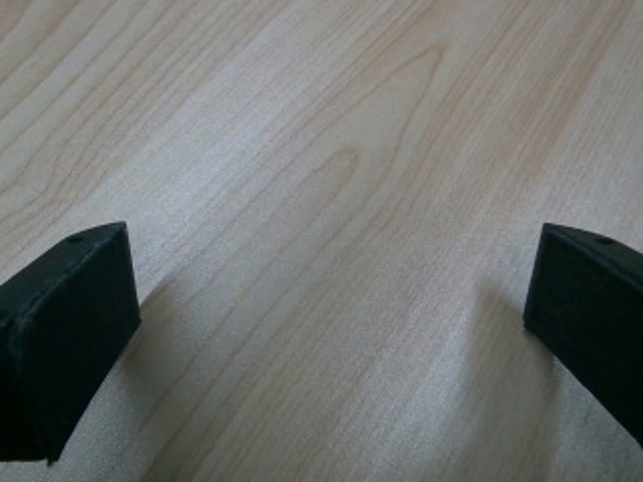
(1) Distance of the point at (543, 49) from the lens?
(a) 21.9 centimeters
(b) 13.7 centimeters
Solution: b
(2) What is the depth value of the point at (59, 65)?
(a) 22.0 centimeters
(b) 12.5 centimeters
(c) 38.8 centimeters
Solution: b
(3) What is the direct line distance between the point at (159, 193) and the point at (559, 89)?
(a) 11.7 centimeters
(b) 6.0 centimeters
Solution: a
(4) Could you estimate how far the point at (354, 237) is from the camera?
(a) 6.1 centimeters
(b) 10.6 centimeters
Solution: b
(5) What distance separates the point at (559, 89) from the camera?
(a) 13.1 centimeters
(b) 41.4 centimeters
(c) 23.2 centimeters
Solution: a
